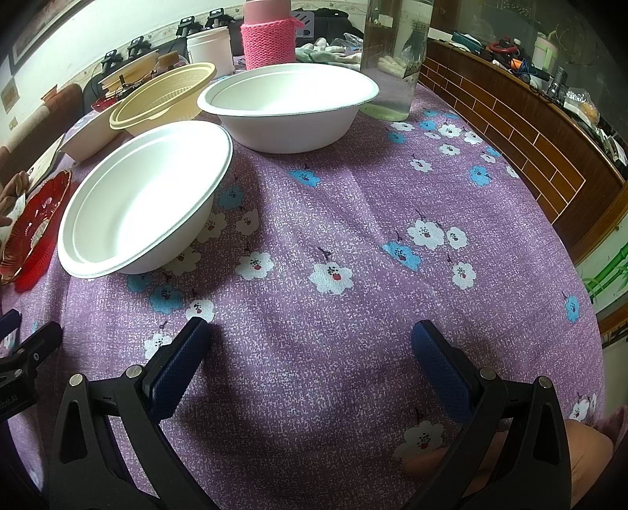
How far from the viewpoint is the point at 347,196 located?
0.16m

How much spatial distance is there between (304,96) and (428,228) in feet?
0.60

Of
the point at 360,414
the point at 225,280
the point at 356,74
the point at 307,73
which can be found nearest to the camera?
the point at 360,414

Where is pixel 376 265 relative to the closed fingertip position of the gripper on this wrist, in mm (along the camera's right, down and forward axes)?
(35, -32, 3)

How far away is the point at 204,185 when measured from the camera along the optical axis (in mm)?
103

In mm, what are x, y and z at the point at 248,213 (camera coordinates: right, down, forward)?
(-40, -28, 153)

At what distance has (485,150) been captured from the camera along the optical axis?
0.615 ft

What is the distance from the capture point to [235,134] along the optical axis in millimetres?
167

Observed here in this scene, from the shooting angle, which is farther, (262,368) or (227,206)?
(227,206)

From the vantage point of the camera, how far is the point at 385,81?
196 millimetres

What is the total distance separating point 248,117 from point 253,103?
0.10m

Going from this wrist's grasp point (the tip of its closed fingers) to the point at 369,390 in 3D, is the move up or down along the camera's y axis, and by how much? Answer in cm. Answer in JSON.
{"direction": "down", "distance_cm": 2.5}

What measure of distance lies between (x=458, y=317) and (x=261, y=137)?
0.17 metres

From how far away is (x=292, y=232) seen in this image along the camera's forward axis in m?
0.14

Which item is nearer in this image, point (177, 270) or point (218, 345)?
point (218, 345)

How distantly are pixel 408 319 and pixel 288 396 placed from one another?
70 millimetres

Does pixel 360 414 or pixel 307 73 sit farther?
pixel 307 73

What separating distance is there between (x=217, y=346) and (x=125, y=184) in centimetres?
14.7

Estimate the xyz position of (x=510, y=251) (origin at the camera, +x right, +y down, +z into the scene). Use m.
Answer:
(0.149, -0.004, 0.136)

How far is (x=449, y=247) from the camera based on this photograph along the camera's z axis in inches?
5.54

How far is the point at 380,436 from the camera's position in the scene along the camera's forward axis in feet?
0.28

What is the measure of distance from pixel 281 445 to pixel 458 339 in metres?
0.10

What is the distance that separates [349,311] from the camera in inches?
4.66

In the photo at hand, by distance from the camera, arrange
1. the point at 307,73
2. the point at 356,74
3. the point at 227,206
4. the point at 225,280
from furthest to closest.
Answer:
the point at 307,73
the point at 356,74
the point at 227,206
the point at 225,280

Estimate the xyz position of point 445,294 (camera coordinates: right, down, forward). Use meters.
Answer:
(0.077, 0.022, 0.123)

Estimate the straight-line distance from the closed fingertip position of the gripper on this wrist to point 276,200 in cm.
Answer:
8.2

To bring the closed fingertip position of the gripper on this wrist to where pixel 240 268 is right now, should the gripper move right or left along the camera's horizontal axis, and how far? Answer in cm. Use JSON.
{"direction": "left", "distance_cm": 4.0}
